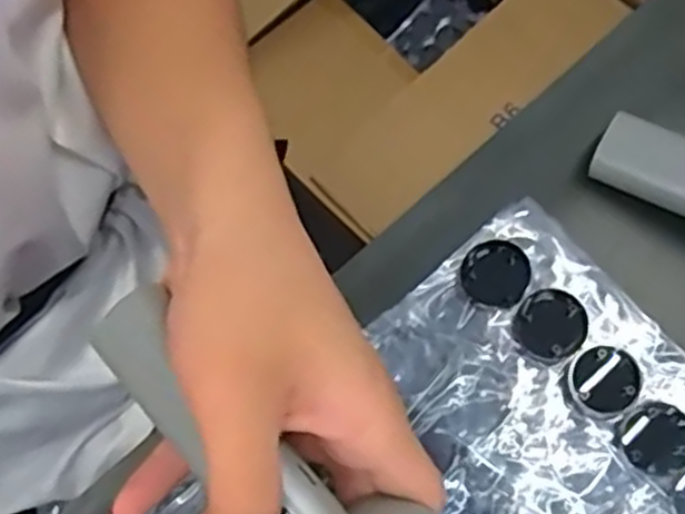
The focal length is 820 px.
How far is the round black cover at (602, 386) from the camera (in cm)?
34.2
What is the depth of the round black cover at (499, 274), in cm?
36.1
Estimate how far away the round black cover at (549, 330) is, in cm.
35.0
